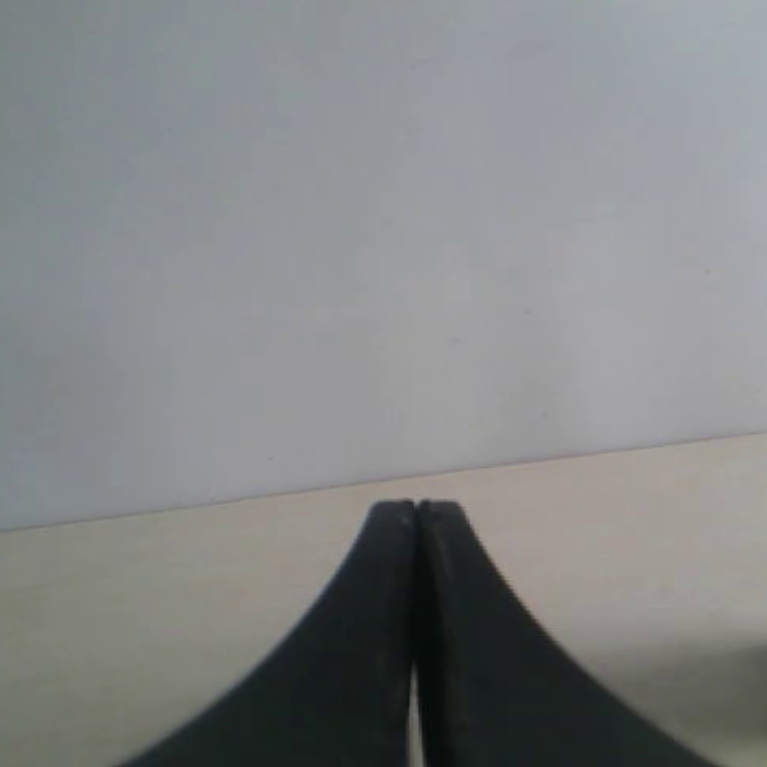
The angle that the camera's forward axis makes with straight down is 71 degrees.
